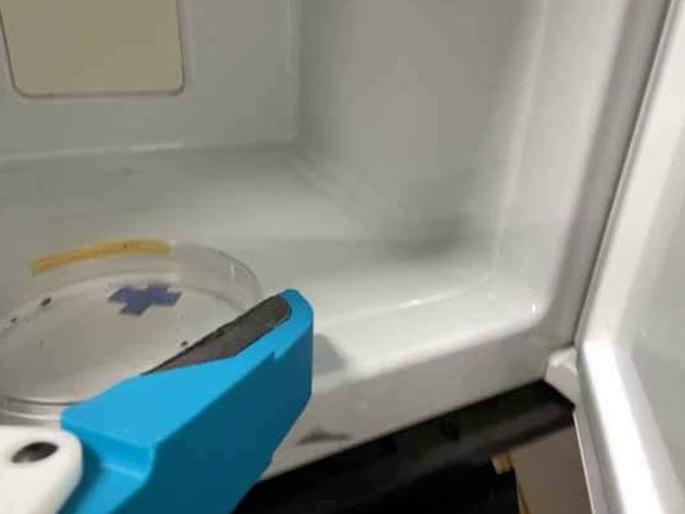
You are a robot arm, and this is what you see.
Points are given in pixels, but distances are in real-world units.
Question: How far are the spot at pixel (178, 35) and the spot at pixel (618, 41) from each other? Answer in a sentence.
Answer: They're about 26.5 cm apart.

Question: Tell me the distance from the viewpoint to the spot at pixel (372, 407). Tell me briefly.
Answer: Looks like 20.4 cm.

Question: The spot at pixel (178, 35) — depth? Tell me briefly.
Answer: 35.1 cm or so.

Question: Let me know the depth of the spot at pixel (33, 164). Answer in a sentence.
Answer: Its depth is about 34.3 cm.

